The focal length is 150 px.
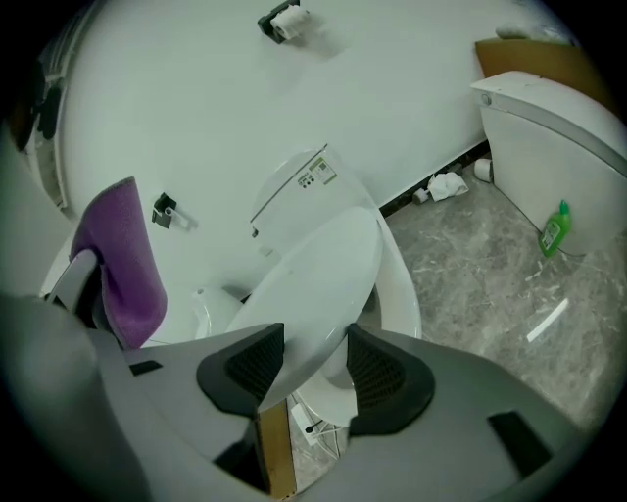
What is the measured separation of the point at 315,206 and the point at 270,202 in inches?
5.76

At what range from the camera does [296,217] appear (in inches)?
18.93

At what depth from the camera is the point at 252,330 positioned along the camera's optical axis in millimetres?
77

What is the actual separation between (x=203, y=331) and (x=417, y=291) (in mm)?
1363

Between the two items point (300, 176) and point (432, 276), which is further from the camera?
point (432, 276)

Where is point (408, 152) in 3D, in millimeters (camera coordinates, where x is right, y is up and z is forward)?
(463, 496, 572)

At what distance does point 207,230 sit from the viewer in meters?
0.844

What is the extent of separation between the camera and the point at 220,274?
3.860 feet

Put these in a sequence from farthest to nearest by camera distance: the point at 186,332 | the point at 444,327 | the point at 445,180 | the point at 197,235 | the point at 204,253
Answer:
the point at 186,332 > the point at 204,253 > the point at 197,235 > the point at 445,180 > the point at 444,327

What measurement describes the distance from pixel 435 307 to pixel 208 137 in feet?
3.897

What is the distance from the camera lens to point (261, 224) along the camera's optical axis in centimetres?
50.1

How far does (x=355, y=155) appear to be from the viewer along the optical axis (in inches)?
23.49

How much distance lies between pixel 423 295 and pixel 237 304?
1305 mm

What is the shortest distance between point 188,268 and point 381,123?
1.701 metres

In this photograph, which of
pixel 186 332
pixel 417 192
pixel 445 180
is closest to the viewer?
pixel 445 180

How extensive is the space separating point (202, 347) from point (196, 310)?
1455 millimetres

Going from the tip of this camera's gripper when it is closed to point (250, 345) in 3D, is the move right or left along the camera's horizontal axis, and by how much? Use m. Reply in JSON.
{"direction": "left", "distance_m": 0.023}

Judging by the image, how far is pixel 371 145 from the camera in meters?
0.561

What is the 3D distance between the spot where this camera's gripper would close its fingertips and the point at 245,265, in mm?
1132

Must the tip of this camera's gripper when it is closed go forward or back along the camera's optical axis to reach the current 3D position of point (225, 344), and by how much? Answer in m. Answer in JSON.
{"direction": "back", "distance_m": 0.049}

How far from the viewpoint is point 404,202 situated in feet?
2.541

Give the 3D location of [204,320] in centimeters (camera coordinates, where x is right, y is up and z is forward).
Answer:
(-86.6, -52.8, 95.5)

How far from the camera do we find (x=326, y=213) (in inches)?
18.29

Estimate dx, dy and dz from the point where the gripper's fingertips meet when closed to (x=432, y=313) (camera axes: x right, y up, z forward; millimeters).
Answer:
(465, -178, 352)

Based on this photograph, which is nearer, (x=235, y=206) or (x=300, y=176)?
(x=300, y=176)

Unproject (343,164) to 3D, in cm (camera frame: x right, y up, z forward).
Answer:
(8.3, 25.2, 37.7)

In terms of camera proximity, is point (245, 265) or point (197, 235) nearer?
point (197, 235)
